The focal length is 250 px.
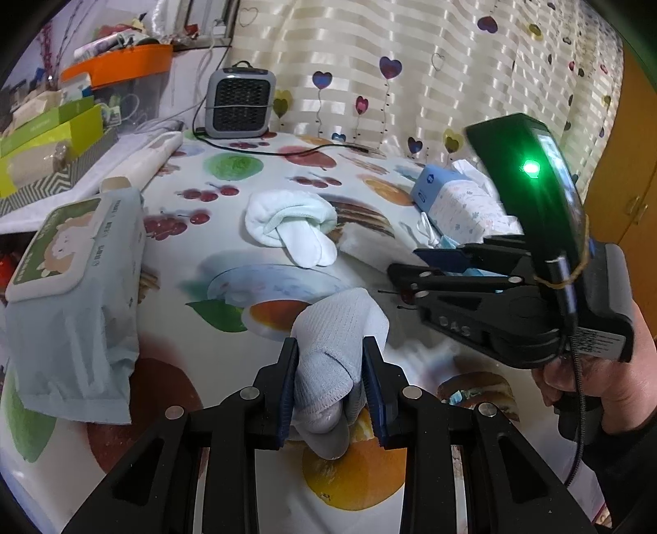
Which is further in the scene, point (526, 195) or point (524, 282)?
point (524, 282)

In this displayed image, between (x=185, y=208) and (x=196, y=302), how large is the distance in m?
0.120

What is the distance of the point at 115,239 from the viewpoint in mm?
104

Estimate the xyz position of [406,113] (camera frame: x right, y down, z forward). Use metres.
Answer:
(0.212, -0.445, 0.554)

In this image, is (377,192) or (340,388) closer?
(340,388)

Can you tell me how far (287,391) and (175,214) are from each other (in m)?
0.212

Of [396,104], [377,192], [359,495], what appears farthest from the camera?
[396,104]

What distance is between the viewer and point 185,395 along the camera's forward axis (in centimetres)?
11.3

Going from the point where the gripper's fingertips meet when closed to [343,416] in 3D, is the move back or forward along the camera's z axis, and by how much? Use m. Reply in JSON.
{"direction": "back", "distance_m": 0.028}

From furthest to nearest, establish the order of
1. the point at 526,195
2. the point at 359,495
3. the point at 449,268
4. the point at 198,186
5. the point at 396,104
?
the point at 396,104, the point at 198,186, the point at 449,268, the point at 359,495, the point at 526,195

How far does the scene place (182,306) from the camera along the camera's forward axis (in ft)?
0.494

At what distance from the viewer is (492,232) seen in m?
0.222

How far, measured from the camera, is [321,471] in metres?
0.104

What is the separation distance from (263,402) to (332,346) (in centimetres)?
3.6

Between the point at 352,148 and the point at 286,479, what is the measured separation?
516 mm

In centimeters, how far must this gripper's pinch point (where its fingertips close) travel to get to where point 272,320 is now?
4.8

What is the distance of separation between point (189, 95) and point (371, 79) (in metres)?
0.471

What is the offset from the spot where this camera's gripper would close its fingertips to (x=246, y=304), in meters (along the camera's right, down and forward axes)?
(-0.054, -0.018, 0.034)

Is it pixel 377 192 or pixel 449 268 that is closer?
pixel 449 268

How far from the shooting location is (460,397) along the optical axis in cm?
14.9

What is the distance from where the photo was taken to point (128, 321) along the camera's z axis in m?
0.106

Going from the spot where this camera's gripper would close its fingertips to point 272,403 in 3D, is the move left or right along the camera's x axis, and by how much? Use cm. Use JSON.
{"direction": "left", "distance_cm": 1.8}

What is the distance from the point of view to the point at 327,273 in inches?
7.93

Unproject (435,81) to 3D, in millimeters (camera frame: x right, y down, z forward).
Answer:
(278, -513, 462)

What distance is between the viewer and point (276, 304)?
0.558ft

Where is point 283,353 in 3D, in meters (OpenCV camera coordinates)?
(-0.018, 0.030, 0.100)

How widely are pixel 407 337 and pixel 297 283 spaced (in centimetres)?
9.1
